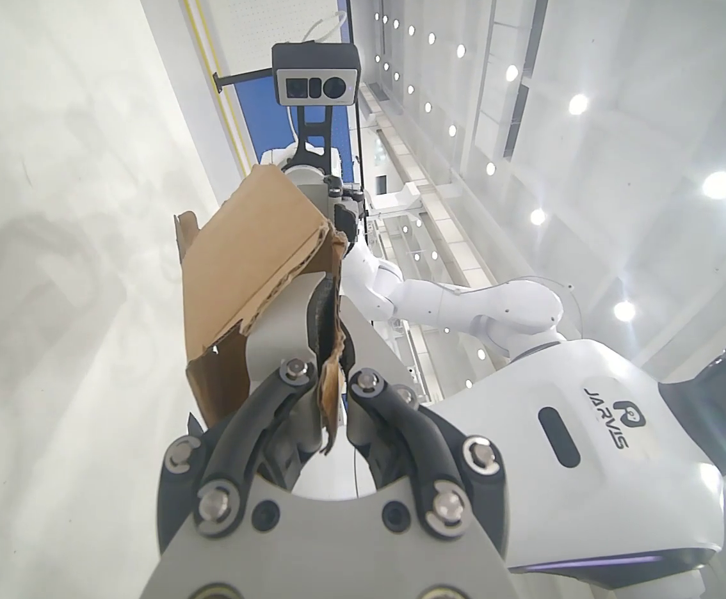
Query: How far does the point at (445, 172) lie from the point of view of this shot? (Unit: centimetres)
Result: 661.2 centimetres.
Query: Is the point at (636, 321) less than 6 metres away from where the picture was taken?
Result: Yes.
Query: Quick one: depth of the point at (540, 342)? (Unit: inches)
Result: 20.4 inches.
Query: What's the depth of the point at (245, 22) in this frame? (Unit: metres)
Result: 2.111 metres.
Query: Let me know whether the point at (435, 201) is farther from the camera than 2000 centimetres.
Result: No.
